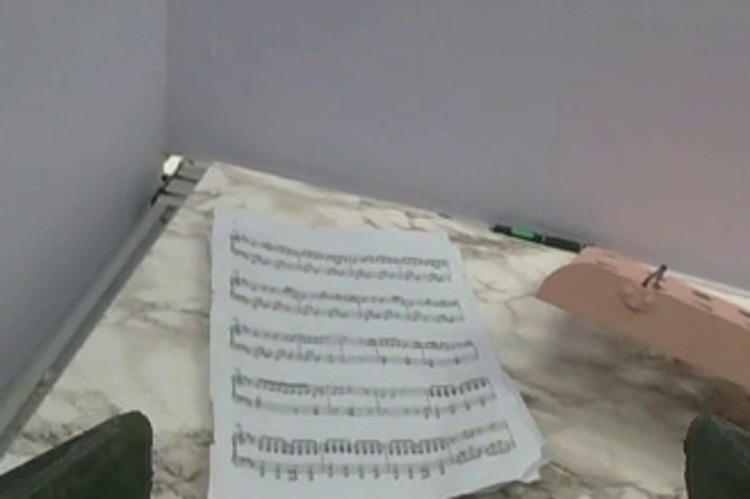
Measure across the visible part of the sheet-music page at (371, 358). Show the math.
True size ≈ 20.4 cm
Edge pixels: (210, 358), (495, 358)
Apparent size = 495 - 210 = 285 px
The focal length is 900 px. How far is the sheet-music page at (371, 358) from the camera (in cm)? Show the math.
Distance from the camera = focal length · true size / apparent size = 900 · 20.4 / 285 = 64.4 cm
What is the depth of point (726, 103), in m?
0.75
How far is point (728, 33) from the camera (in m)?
0.72
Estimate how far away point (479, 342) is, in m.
0.69
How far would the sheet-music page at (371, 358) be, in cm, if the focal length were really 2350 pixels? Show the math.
Distance from the camera = focal length · true size / apparent size = 2350 · 20.4 / 285 = 168.2 cm
